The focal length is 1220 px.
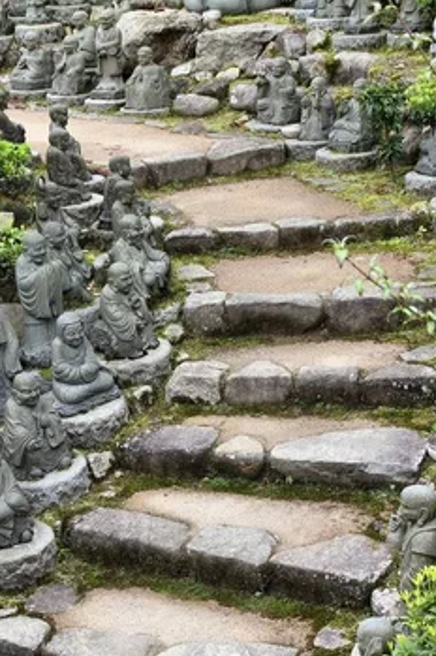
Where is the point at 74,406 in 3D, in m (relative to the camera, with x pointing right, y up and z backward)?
(-1.19, -0.65, -10.01)

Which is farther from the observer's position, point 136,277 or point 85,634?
point 136,277

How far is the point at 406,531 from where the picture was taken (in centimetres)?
709

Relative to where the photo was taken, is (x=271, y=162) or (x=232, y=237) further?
(x=271, y=162)

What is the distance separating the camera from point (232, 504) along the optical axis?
9119mm

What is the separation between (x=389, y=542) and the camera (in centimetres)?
784

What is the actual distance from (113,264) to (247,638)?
4.32 metres

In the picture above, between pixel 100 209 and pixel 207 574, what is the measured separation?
6.18 m

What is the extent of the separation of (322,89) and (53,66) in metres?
6.49

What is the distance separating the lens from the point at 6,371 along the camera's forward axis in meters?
10.4

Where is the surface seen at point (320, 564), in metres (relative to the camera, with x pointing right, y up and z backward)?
(0.67, -1.55, -7.93)

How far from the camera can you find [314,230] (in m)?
13.1

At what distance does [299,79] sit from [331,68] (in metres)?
0.50

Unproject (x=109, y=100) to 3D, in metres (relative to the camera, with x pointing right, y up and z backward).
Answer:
(-1.68, 3.54, -18.97)

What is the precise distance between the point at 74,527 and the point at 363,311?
141 inches

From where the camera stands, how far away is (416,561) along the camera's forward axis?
22.3 feet

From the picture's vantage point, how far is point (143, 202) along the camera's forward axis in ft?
43.2

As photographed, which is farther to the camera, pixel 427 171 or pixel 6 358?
pixel 427 171

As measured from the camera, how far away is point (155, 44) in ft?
66.1

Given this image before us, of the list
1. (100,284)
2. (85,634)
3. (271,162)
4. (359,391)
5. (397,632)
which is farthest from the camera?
(271,162)

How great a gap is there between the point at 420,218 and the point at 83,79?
28.4 ft

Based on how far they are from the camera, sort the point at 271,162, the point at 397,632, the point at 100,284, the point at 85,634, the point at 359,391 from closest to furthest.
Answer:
the point at 397,632, the point at 85,634, the point at 359,391, the point at 100,284, the point at 271,162

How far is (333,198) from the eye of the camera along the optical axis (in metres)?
14.2
